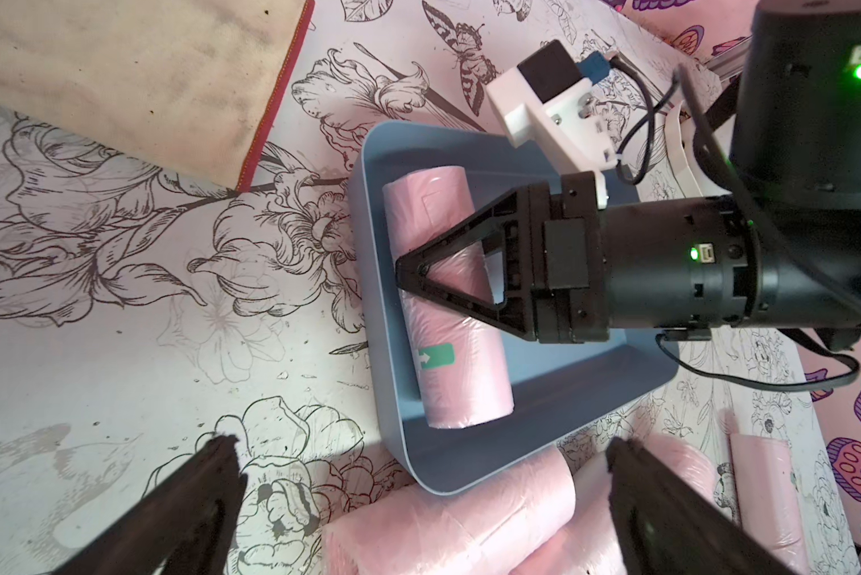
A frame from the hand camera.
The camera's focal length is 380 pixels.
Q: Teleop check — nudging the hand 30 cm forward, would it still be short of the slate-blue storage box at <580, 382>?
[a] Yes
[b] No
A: b
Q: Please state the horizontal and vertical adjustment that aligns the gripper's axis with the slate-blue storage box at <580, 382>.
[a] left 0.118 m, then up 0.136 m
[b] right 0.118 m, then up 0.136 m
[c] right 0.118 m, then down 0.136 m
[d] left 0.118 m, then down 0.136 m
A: c
